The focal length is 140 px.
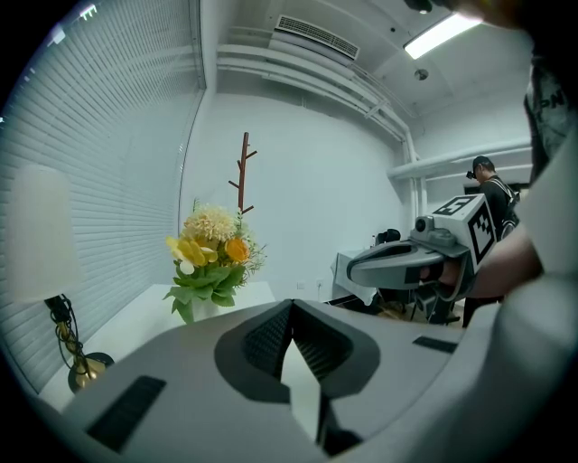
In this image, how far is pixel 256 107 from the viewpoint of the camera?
3.874 ft

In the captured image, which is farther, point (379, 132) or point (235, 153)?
point (379, 132)

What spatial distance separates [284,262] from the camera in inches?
54.40

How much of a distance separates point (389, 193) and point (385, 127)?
1.06m

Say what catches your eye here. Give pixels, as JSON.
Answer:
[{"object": "flowers", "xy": [209, 261]}]

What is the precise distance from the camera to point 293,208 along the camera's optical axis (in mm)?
1381

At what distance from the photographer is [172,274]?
76.7cm

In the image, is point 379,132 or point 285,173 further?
point 379,132

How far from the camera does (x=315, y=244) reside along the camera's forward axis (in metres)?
1.48

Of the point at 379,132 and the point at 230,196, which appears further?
the point at 379,132

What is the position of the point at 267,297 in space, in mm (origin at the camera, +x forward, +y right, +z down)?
(524, -96, 271)

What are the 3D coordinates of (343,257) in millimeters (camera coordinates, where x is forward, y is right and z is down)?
(1486, 601, 298)

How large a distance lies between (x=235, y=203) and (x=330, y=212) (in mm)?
1018

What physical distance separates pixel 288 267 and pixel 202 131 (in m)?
1.65

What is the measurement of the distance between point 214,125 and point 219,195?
0.76 meters

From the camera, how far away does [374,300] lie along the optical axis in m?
1.42

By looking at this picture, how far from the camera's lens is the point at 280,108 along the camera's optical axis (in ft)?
4.16

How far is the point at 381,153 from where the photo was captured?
177.1 cm
